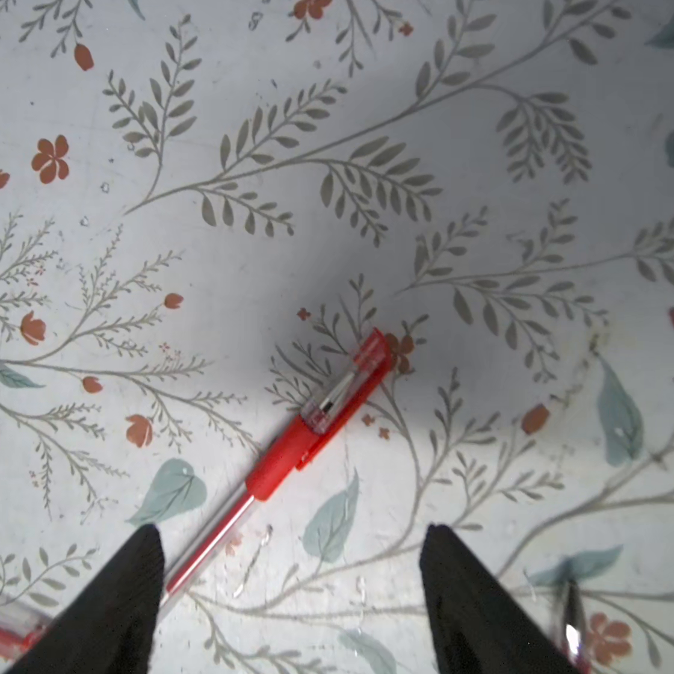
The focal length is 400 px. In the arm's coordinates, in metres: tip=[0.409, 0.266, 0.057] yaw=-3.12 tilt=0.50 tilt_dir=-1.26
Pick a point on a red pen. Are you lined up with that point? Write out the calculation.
Red pen: at (330, 407)
Going straight down, the gripper lands at: (321, 478)
Gap right in the image ≈ 0.004 m
Gap up in the image ≈ 0.025 m
Image right, in the arm's axes = (cos(yaw), sin(yaw)) = (cos(-3.12), sin(-3.12)) = (-1.000, -0.022)
Image up, in the arm's axes = (-sin(yaw), cos(yaw)) = (0.022, -1.000)
Move = gap right × image right + gap up × image up = 0.004 × (-1.000, -0.022) + 0.025 × (0.022, -1.000) = (-0.003, -0.025) m
New position = tip + move = (0.409, 0.266) + (-0.003, -0.025) = (0.406, 0.241) m
Length of the move = √((-0.003)² + (-0.025)²) = 0.025 m
Lined up (within 0.02 m)? 0.025 ≥ 0.02, so no
